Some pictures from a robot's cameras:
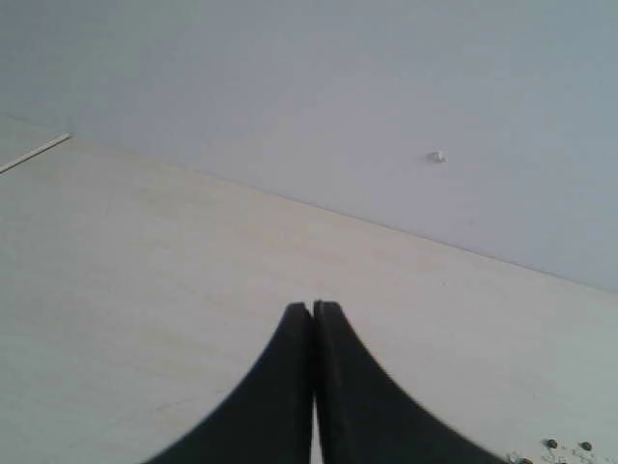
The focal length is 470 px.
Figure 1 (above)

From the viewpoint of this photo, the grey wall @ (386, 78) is 63 cm away.
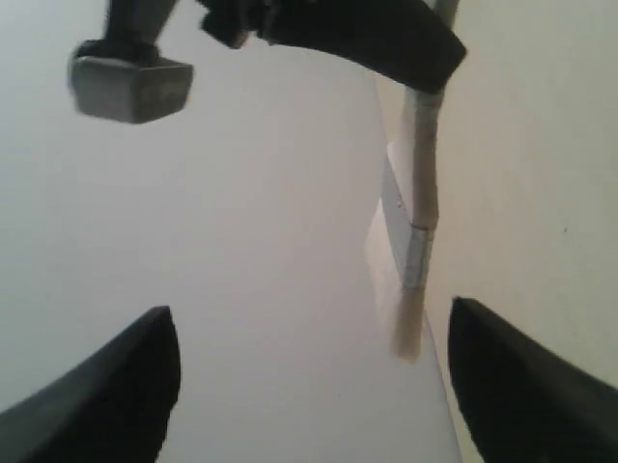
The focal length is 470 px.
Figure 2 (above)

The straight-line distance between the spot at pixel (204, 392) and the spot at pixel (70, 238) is 20 cm.
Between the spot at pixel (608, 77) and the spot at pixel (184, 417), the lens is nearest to the spot at pixel (608, 77).
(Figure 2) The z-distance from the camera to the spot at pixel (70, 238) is 47 cm.
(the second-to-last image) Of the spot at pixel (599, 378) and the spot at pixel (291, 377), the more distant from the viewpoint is the spot at pixel (599, 378).
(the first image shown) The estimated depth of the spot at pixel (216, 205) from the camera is 65 cm.
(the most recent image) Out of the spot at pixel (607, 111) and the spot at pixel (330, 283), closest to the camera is the spot at pixel (607, 111).
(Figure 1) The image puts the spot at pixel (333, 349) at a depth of 9 cm.
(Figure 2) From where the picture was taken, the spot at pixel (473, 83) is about 50 cm away.
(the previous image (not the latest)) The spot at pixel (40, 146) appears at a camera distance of 67 cm.
